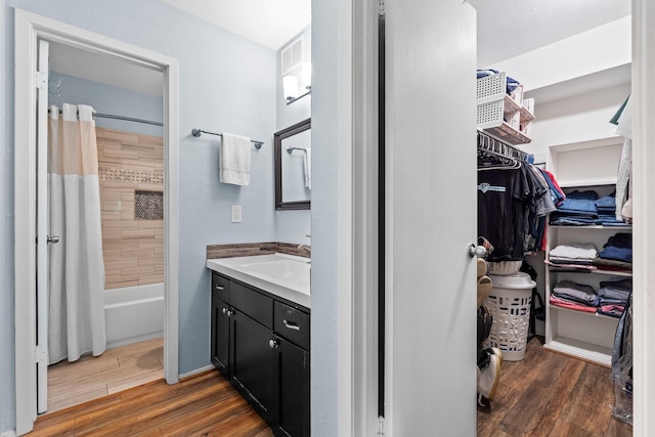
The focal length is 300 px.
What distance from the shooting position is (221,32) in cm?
217

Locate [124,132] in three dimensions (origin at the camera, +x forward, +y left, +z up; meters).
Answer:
(3.04, 2.04, 0.86)

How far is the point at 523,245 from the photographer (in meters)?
2.25

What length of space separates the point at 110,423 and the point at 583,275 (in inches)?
138

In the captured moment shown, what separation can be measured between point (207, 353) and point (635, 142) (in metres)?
2.36

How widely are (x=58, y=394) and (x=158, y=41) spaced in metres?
2.25

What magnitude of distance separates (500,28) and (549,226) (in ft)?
5.23

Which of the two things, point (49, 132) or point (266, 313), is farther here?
point (49, 132)

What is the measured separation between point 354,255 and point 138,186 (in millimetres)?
3078

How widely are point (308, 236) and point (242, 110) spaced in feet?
3.60

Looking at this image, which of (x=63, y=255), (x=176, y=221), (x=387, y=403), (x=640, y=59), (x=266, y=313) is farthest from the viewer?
(x=63, y=255)

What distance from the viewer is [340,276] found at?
92cm

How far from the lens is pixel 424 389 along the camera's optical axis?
1.06 meters

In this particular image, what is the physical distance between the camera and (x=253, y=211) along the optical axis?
238 cm

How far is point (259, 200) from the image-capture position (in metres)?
2.41

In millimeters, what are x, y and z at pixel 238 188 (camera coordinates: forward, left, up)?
(2305, 675, 226)

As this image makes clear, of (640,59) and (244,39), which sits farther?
(244,39)

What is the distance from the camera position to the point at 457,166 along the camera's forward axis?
1220 mm

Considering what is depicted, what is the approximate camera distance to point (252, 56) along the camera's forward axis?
2336 millimetres

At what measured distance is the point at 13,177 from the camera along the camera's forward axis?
4.94 ft

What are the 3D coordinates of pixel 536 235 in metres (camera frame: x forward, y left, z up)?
(2.44, -1.69, -0.14)

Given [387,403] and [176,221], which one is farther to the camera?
[176,221]

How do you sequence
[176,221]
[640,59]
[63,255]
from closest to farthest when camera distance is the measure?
[640,59], [176,221], [63,255]
